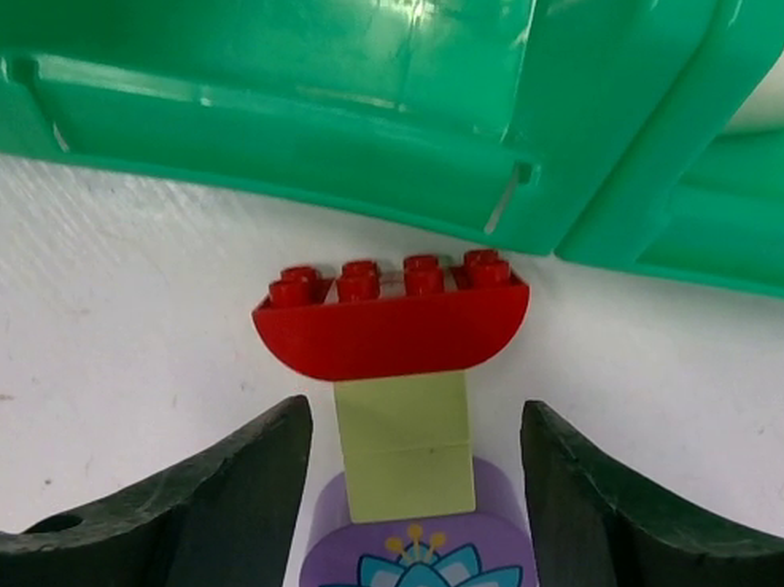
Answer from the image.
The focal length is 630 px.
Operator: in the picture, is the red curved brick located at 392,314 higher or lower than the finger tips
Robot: higher
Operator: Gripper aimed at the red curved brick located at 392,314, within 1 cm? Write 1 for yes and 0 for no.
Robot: 0
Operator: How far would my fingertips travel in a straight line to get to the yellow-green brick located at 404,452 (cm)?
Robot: 1.1 cm
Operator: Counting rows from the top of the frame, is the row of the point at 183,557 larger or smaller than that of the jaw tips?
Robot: larger
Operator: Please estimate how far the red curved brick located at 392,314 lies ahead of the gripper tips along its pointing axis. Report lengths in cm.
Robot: 1.2 cm
